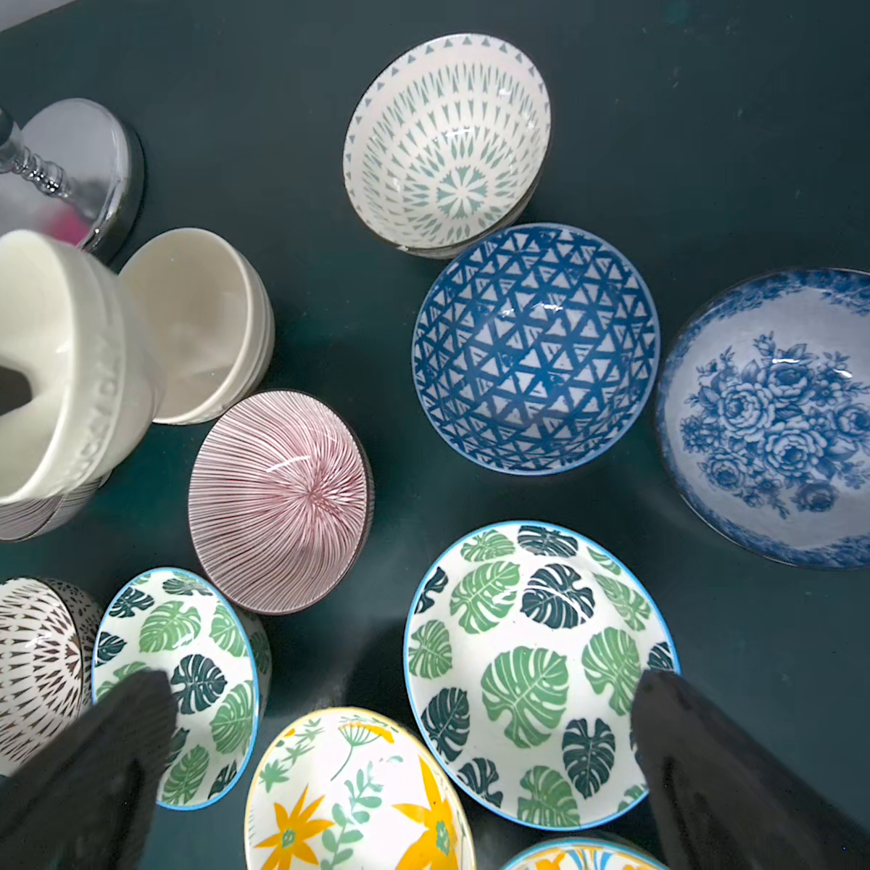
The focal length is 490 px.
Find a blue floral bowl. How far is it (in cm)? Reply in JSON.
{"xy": [829, 400], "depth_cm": 24.3}
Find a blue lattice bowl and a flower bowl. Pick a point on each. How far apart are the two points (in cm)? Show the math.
Blue lattice bowl: pixel (533, 346), depth ≈ 27.4 cm
Flower bowl: pixel (533, 623), depth ≈ 26.8 cm
Offset across the image ≈ 14.3 cm
Depth offset = 27.4 − 26.8 = 0.6 cm
Straight-line distance = √(offset across the image² + depth offset²) = √(14.3² + 0.6²) = 14.3 cm
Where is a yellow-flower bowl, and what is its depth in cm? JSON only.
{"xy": [350, 799], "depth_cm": 29.0}
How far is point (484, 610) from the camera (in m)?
0.275
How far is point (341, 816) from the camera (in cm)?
28.8
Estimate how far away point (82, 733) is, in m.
0.075
